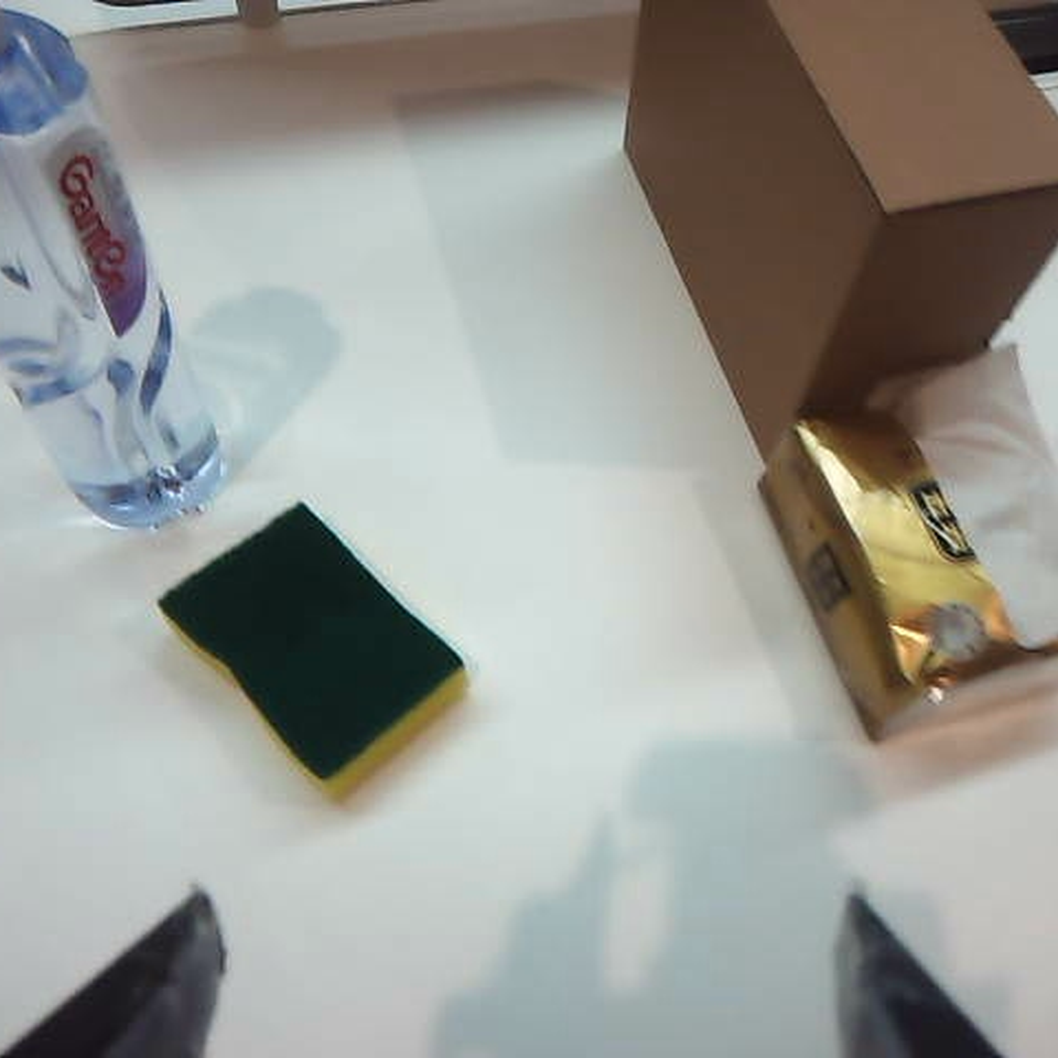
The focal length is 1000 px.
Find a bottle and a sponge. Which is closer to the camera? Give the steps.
Bottle: at (58, 265), depth ≈ 30.4 cm
Sponge: at (316, 644), depth ≈ 39.2 cm
Comparison: 30.4 < 39.2
Closer to the camera: bottle
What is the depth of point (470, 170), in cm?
56.4
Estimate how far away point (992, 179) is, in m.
0.354
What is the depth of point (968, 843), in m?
0.416
